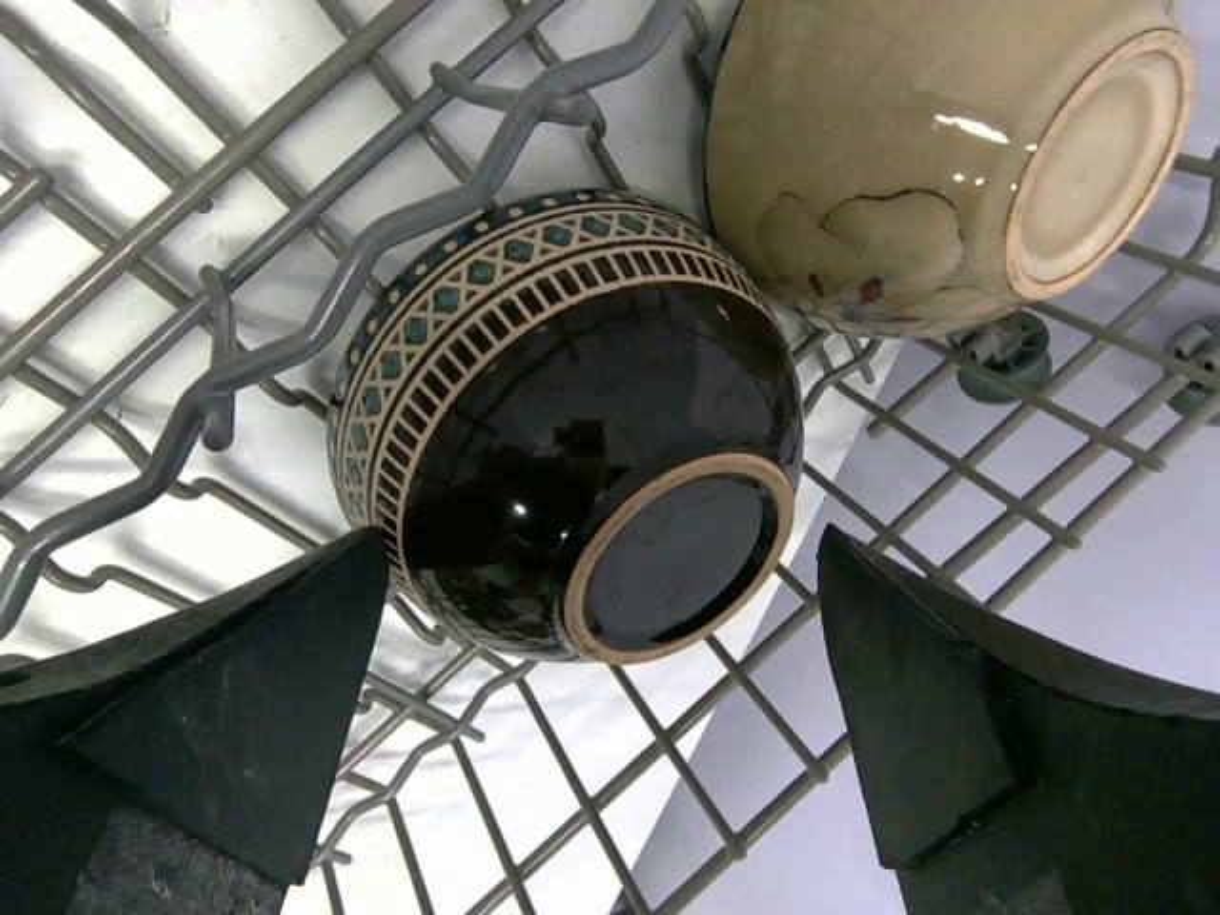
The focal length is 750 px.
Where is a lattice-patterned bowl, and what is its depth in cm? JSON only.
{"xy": [565, 405], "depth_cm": 13.1}
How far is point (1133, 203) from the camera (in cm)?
16.0
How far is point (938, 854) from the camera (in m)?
0.091
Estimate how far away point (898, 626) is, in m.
0.104
